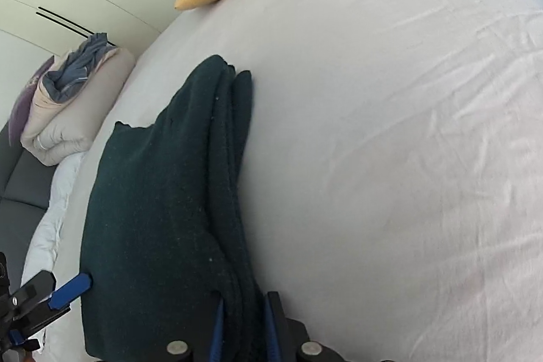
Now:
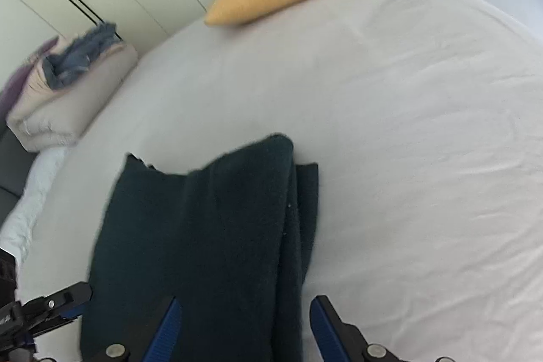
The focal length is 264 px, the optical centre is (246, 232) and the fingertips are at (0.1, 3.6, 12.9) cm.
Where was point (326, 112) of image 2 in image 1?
[268, 40]
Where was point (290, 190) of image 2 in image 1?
[219, 87]
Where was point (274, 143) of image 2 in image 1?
[209, 60]
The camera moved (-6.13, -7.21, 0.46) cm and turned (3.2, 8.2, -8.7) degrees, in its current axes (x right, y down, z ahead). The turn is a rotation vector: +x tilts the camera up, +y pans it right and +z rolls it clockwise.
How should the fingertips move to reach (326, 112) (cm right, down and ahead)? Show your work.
In image 1: (268, 40)
Lens distortion: large, but it mostly cancels out here
Corrected for the turn = (268, 40) rotated by (-3.2, -8.2, 8.7) degrees = (257, 66)
Parallax in x = 257 - 326 = -69 px
Pixels from centre = 257 - 246 = 11 px
Depth = (focal length × move right - pixels from centre × move ahead) / parallax = (264 × (-6.13) - 11 × 0.46) / (-69) = (-1618.32 - 5.06) / (-69) = -1623.38 / (-69) = 23.5 cm
Right of the camera ≈ 8.0 cm
Down from the camera ≈ -11.9 cm
From the fingertips = (right, down, depth) - fingertips = (8.0, -11.9, 23.5) - (0.1, 3.6, 12.9) = (7.9, -15.5, 10.6) cm
Would closing now pinch that exact spot? no
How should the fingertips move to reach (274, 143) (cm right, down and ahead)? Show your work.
In image 1: (209, 60)
Lens distortion: large, but it mostly cancels out here
Corrected for the turn = (209, 60) rotated by (-3.2, -8.2, 8.7) degrees = (197, 70)
Parallax in x = 197 - 274 = -77 px
Pixels from centre = 197 - 246 = -49 px
Depth = (focal length × move right - pixels from centre × move ahead) / parallax = (264 × (-6.13) - (-49) × 0.46) / (-77) = (-1618.32 - (-22.54)) / (-77) = -1595.78 / (-77) = 20.7 cm
Right of the camera ≈ 2.3 cm
Down from the camera ≈ -7.4 cm
From the fingertips = (right, down, depth) - fingertips = (2.3, -7.4, 20.7) - (0.1, 3.6, 12.9) = (2.2, -11.0, 7.8) cm
Would closing now pinch that exact spot? no
